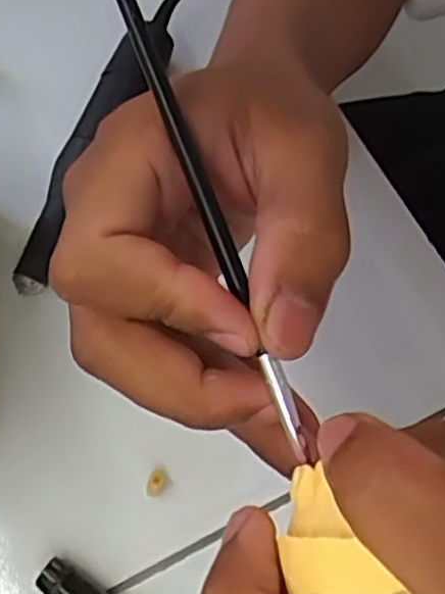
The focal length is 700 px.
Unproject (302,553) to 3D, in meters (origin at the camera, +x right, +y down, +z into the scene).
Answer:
(0.015, 0.050, 0.144)

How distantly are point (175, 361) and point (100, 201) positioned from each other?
0.143 feet

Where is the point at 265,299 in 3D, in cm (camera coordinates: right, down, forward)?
(1.0, 0.0, 16.8)

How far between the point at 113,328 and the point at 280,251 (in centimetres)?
4.4

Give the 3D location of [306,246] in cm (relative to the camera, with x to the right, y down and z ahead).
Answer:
(2.0, -1.2, 16.6)

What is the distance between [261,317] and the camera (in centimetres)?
16.8

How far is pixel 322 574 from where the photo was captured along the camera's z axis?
14.1cm

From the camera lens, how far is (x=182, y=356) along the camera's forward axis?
175mm

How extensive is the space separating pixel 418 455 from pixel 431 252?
24.4 cm

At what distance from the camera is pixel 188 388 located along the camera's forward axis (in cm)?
17.4

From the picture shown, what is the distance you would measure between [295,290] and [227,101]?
0.193 feet

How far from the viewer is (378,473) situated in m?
0.13

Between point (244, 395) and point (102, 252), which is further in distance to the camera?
point (244, 395)

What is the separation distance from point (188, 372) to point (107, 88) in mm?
215

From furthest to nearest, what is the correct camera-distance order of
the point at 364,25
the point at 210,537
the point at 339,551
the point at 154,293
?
the point at 364,25 → the point at 210,537 → the point at 154,293 → the point at 339,551

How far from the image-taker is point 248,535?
0.504 feet

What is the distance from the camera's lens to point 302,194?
0.566ft

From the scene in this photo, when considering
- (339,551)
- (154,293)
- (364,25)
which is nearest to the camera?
(339,551)

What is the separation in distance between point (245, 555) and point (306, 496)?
0.02 m

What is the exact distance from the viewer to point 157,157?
170 mm

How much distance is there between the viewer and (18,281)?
320 mm

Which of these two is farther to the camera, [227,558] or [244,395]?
[244,395]

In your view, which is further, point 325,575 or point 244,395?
point 244,395
